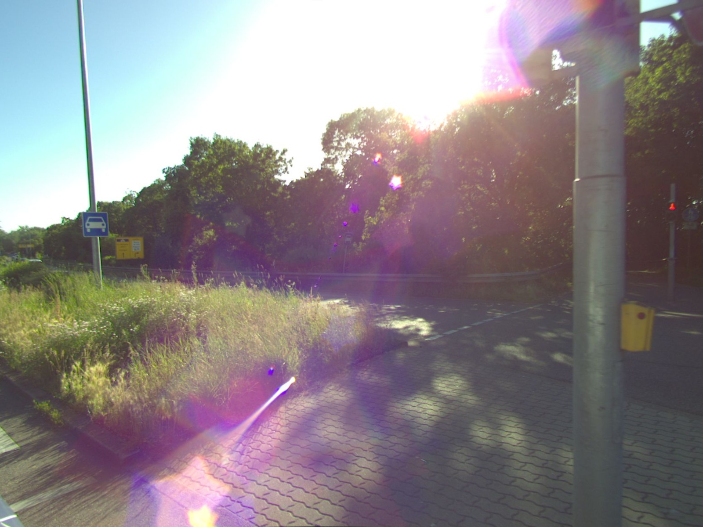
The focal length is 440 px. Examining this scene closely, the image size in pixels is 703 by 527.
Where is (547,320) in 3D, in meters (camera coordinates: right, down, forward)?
(4.14, 1.18, 9.65)

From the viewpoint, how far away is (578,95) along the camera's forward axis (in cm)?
198

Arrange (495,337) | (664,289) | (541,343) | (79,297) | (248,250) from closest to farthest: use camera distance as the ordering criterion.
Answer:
1. (541,343)
2. (495,337)
3. (79,297)
4. (664,289)
5. (248,250)

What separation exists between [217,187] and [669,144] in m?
23.9

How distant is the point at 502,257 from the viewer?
1774cm

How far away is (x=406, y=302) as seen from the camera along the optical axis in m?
14.5

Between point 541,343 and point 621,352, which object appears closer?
point 621,352

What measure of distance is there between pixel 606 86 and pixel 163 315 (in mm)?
5848

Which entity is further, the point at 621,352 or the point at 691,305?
the point at 691,305

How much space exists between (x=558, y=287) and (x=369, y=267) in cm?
747

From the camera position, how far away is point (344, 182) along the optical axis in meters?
56.4

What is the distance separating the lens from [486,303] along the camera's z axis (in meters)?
14.5

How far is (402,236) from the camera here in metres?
19.3

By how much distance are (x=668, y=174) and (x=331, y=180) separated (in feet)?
130

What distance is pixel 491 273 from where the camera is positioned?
53.1 feet

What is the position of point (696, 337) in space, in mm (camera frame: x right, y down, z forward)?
(5565, 1165, 7540)

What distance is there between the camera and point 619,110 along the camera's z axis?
1856 mm

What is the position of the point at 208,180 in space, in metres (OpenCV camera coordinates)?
(-10.11, -5.68, 30.20)

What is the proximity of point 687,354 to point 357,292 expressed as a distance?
13.6 metres

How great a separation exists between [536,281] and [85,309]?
16.6 meters

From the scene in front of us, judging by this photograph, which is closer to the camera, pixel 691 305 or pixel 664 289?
pixel 691 305

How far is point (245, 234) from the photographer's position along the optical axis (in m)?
29.7

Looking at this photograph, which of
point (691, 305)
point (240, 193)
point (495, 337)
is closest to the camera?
point (495, 337)
